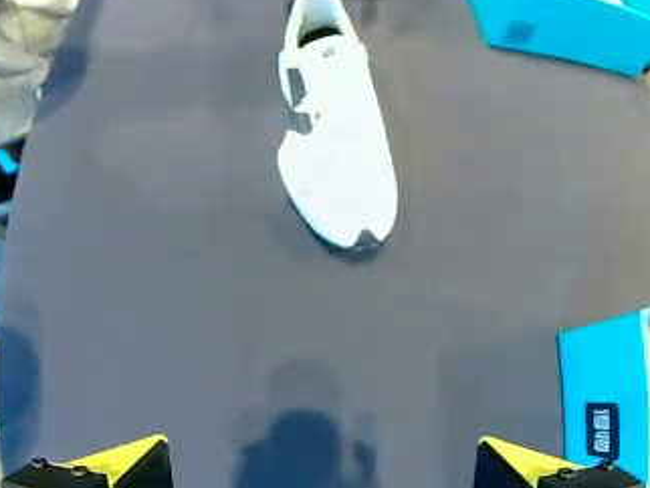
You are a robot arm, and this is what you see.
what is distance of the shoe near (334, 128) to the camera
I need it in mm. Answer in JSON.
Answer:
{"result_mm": 389}
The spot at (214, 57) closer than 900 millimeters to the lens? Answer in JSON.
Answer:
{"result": true}
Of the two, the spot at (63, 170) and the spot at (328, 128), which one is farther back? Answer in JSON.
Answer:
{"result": "spot at (63, 170)"}
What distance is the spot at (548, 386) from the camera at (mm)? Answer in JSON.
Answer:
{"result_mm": 395}
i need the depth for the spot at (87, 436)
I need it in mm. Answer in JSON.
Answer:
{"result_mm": 359}
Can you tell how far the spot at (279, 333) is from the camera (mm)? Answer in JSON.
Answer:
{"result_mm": 404}
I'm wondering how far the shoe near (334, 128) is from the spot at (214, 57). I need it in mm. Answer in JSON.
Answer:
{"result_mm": 237}
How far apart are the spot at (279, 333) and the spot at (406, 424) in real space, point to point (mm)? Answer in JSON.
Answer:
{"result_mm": 153}
